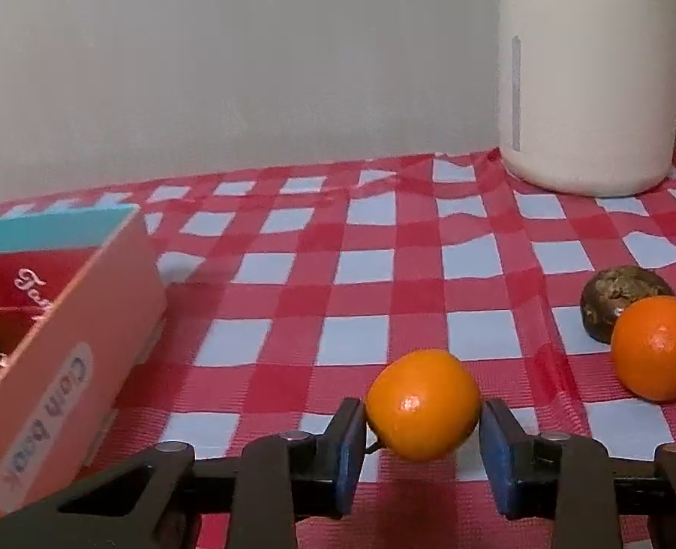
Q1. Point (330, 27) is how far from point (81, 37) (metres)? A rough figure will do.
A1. 0.24 metres.

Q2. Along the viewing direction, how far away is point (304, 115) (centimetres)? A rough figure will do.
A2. 47 centimetres.

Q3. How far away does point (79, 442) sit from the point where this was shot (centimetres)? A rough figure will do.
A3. 20 centimetres.

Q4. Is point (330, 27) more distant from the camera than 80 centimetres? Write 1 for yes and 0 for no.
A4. 0

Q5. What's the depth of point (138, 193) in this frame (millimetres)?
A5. 442 millimetres.

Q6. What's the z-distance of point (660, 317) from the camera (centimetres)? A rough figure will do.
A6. 17 centimetres.

